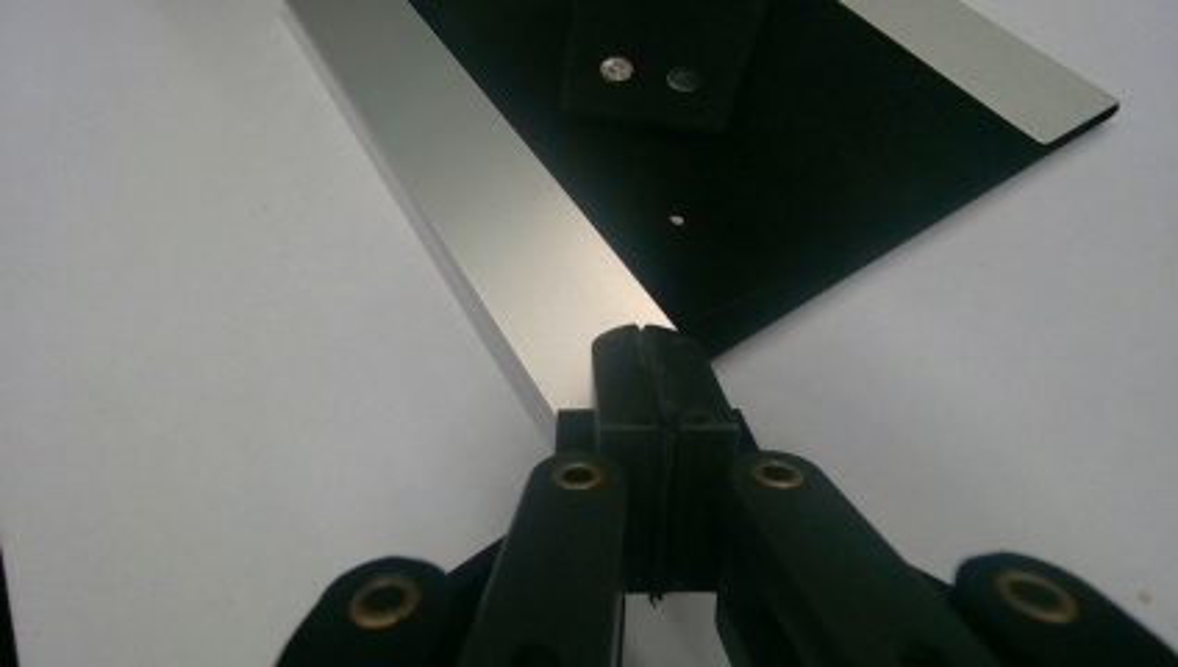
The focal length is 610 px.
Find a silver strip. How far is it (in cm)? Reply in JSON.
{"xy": [473, 195], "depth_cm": 12.5}
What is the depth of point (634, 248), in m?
0.113
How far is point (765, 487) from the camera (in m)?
0.063
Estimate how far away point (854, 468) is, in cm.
10.9
